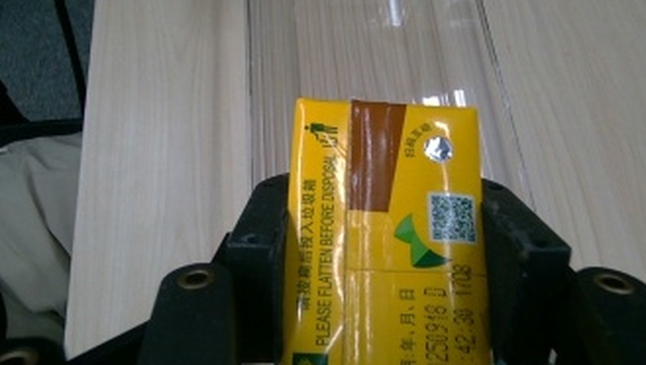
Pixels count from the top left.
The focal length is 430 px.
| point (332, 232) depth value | 0.072 metres. |
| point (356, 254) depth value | 0.070 metres. |
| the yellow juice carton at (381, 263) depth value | 0.070 metres. |
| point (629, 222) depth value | 0.320 metres. |
